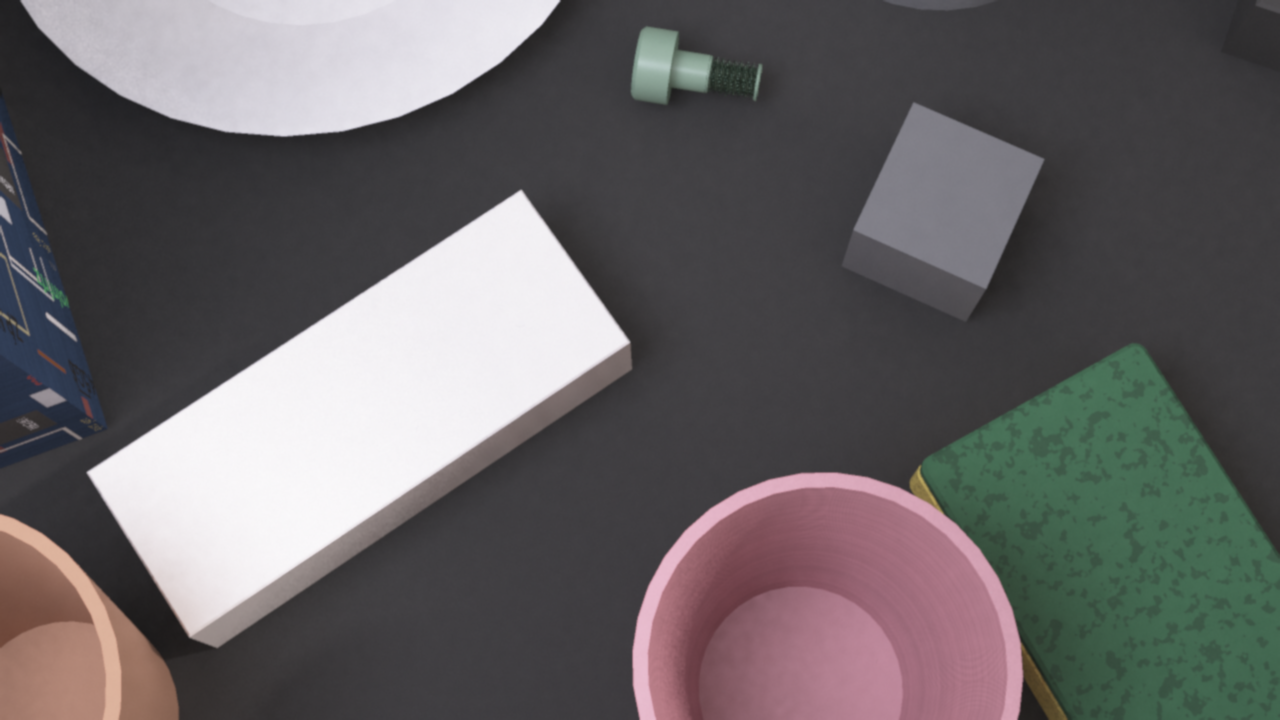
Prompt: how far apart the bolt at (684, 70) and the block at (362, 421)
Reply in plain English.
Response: The real-world distance between the bolt at (684, 70) and the block at (362, 421) is approximately 12.3 centimeters.

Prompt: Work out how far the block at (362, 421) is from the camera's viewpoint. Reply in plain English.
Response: The block at (362, 421) is at a depth of 42.5 centimeters.

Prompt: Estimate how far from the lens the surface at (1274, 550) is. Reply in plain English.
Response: In this image, the depth of the surface at (1274, 550) is roughly 41.8 centimeters.

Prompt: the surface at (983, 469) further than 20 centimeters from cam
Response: Yes.

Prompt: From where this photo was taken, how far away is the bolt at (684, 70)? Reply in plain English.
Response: Relative to the camera, the bolt at (684, 70) sits at a depth of 46.1 centimeters.

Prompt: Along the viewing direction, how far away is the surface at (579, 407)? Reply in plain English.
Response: The surface at (579, 407) has a depth from the camera of 45.3 centimeters.

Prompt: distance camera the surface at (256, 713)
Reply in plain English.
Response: The surface at (256, 713) sits 43.6 centimeters from the camera.

